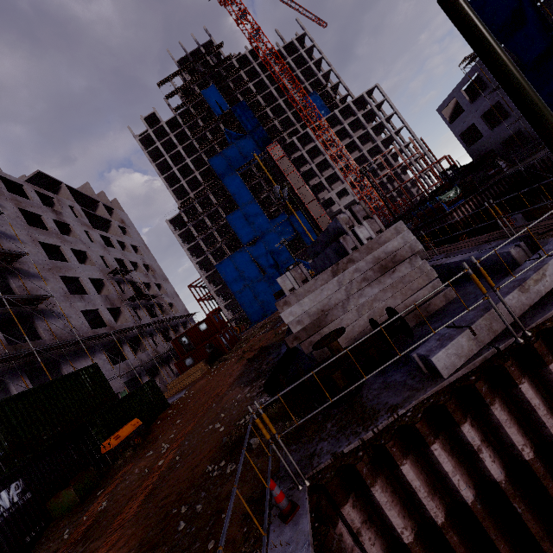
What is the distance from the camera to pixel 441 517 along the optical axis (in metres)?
3.76

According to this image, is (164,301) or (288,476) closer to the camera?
(288,476)

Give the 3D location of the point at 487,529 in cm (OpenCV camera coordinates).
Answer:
(286, 342, 374)

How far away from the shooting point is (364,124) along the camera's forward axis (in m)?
65.9

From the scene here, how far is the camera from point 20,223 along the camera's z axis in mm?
26062

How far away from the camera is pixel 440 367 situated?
14.2 feet

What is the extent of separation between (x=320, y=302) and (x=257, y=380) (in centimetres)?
625

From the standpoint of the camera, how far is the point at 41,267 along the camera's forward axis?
82.6 ft

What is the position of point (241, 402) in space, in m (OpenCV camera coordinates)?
(-1.27, 4.55, 10.00)

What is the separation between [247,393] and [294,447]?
18.7ft

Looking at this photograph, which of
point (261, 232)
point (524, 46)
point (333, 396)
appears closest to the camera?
point (333, 396)

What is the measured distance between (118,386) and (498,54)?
3049 centimetres

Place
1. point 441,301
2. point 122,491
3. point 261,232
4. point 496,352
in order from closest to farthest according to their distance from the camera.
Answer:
point 496,352 < point 441,301 < point 122,491 < point 261,232

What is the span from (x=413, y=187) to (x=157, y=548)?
78.3 m

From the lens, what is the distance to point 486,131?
33781 millimetres

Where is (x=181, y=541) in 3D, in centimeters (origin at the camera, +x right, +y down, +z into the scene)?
(-159, 445, 464)

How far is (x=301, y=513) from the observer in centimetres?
360

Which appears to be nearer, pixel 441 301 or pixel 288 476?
pixel 288 476

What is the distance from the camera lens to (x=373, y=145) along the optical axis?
65688 mm

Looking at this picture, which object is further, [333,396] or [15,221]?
[15,221]

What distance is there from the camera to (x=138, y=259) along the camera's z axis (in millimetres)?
46469

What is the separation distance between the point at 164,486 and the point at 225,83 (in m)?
85.4

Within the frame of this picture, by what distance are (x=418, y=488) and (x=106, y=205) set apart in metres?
57.0
